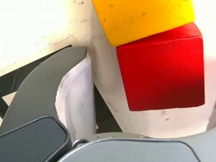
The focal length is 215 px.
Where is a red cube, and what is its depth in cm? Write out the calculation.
Location: (162, 69)
Edges: (123, 80), (203, 62)
Size in pixels = √((203 − 123)² + (80 − 62)²) = 82 px
Real size ≈ 3.9 cm
Depth = focal length × real size ÷ size in pixels = 215 × 3.9 ÷ 82 = 10.2 cm
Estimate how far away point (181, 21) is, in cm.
9.2
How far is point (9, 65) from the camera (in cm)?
17.5
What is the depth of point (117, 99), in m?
0.170
